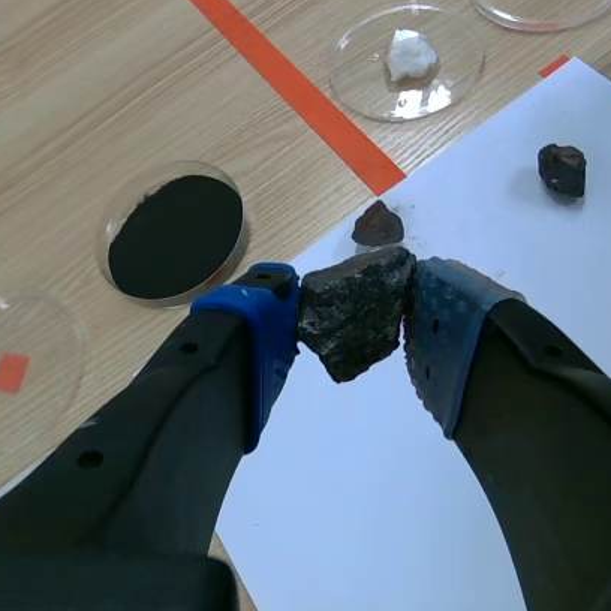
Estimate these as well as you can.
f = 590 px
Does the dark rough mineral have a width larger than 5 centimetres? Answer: nope
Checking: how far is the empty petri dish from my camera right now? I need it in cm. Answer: 32.2 centimetres
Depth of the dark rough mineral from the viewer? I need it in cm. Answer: 13.5 centimetres
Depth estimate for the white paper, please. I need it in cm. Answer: 26.5 centimetres
